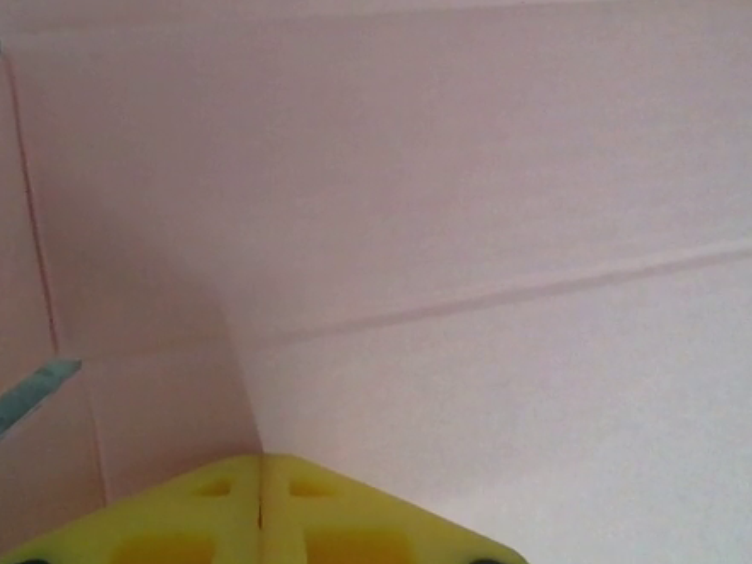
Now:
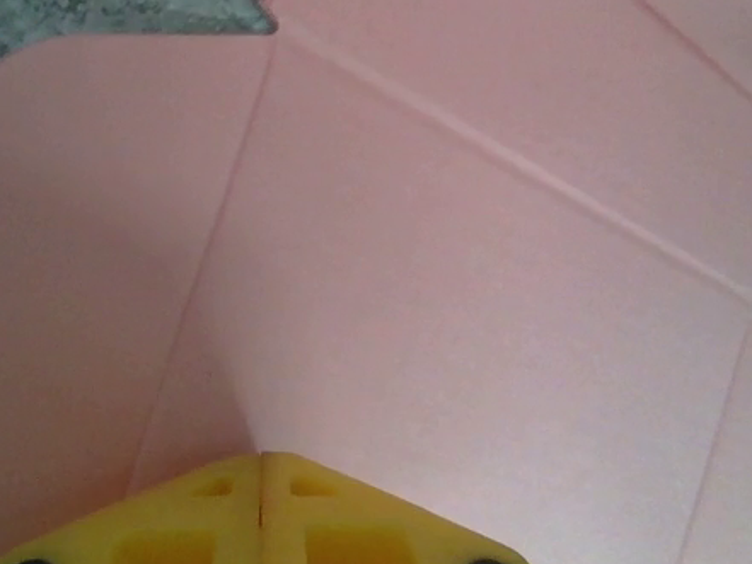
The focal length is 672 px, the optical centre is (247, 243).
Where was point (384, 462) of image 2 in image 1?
[541, 169]
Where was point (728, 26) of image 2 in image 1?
out of view
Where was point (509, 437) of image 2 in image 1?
[694, 142]
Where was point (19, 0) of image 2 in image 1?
out of view
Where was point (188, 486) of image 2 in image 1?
on the gripper
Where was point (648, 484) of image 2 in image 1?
out of view
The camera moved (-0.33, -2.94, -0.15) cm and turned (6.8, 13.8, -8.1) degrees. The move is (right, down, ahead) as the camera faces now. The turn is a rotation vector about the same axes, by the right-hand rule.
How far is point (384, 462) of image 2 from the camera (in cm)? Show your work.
Same point in image 1: (541, 169)
Lens distortion: small
Corrected for the turn = (541, 169) rotated by (-6.8, -13.8, 8.1) degrees = (365, 280)
Parallax in y = 280 - 462 = -182 px
Pixels from centre = 280 - 243 = 37 px
Depth = (focal length * move down - pixels from centre * move ahead) / parallax = (672 * (-2.94) - 37 * (-0.15)) / (-182) = (-1975.68 - (-5.55)) / (-182) = -1970.13 / (-182) = 10.8 cm
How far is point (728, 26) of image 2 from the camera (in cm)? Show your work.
Same point in image 1: out of view, so can't triangulate
Depth by eye ~ 13.8 cm
